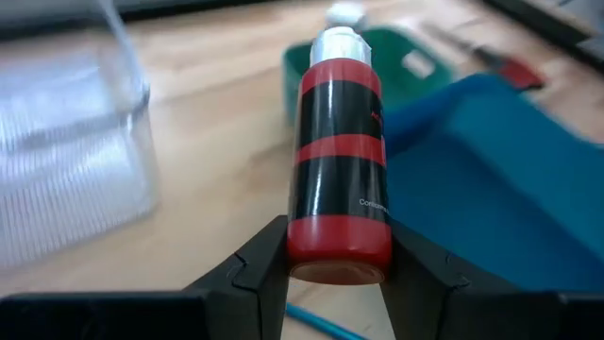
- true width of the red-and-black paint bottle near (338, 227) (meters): 0.028
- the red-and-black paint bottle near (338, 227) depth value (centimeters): 8.0
